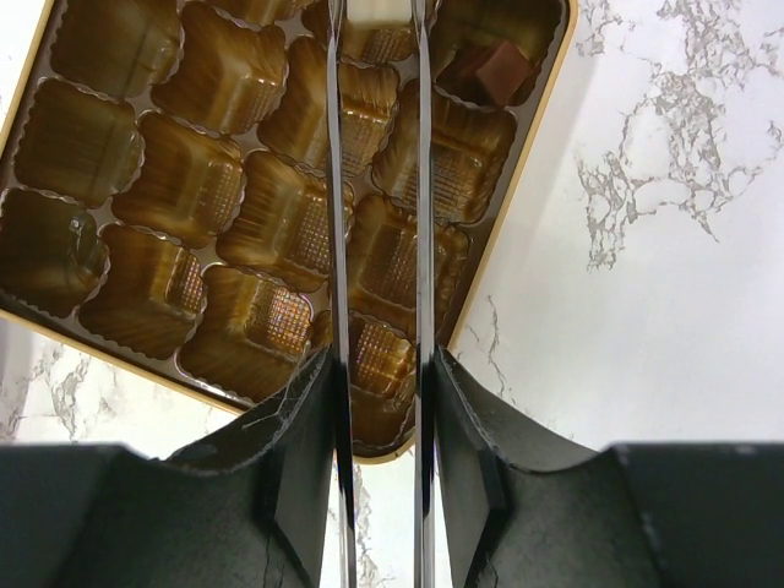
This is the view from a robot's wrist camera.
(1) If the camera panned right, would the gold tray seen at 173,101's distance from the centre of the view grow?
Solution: yes
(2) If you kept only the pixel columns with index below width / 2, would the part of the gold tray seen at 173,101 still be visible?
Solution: yes
